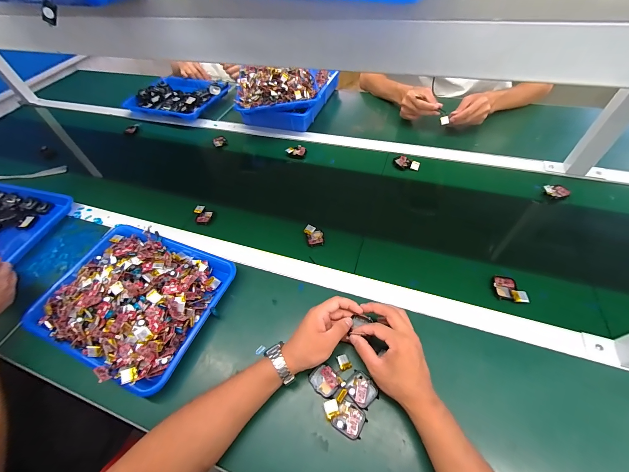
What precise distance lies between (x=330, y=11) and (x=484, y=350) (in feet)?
1.572

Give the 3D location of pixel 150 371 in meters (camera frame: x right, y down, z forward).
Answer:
(-0.259, 0.215, 0.435)

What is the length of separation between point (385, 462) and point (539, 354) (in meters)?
0.273

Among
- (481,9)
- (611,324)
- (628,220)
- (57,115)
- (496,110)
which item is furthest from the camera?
(57,115)

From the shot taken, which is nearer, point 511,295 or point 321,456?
point 321,456

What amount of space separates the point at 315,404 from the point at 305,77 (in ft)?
2.773

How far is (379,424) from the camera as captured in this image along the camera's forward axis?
0.383 metres

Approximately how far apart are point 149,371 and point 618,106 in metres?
0.956

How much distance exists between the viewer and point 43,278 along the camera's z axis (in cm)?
57.8

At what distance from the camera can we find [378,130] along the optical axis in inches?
32.47

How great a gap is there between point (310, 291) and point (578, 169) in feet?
2.148

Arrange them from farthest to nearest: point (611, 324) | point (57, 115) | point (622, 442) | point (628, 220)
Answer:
point (57, 115) → point (628, 220) → point (611, 324) → point (622, 442)

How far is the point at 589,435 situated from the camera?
34.6 centimetres

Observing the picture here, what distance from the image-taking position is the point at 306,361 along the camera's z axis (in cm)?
38.8

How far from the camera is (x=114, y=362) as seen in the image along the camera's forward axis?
0.429 m

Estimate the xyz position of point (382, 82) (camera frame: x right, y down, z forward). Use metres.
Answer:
(0.212, -0.483, 0.863)

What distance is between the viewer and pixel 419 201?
1.083 m

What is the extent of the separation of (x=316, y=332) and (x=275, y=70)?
0.748m

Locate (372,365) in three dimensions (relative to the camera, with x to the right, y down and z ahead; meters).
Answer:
(0.079, 0.177, 0.374)

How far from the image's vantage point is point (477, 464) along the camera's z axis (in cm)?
30.3

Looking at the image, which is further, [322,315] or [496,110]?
[496,110]

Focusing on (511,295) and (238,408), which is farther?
(511,295)

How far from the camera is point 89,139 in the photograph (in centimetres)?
131.5
